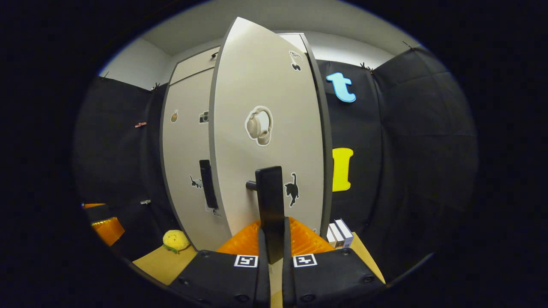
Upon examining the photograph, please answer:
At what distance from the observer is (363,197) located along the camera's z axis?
73.2cm

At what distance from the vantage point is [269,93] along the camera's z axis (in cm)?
16.2

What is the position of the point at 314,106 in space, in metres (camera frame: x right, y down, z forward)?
(0.076, -0.111, 0.240)

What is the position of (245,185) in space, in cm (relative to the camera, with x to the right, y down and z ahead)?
(-3.0, 3.3, 13.5)

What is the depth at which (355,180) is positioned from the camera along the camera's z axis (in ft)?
2.39

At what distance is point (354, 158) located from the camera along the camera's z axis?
28.40 inches

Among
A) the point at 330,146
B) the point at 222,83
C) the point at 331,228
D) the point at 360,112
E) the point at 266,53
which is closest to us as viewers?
the point at 222,83

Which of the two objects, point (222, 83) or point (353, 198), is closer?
point (222, 83)

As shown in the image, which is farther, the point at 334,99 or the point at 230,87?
the point at 334,99

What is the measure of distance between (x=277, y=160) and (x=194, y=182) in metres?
0.27

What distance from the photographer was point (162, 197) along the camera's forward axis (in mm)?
537

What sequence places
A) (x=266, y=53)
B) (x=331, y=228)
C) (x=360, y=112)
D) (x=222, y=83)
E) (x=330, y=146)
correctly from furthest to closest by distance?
(x=360, y=112), (x=331, y=228), (x=330, y=146), (x=266, y=53), (x=222, y=83)

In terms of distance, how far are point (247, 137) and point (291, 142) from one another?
73mm

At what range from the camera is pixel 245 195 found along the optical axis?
0.439ft

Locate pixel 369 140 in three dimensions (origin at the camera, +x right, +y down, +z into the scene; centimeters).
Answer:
(59.8, -12.1, 71.6)

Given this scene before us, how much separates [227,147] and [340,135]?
0.74 m

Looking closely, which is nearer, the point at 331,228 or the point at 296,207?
the point at 296,207

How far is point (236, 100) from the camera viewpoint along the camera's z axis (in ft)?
0.42

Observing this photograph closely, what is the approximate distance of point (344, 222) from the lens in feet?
2.44

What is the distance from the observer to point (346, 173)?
725 millimetres

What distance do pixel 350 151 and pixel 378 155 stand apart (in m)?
0.23

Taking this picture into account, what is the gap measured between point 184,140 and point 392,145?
1.06 m

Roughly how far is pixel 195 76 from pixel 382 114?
108.6 cm
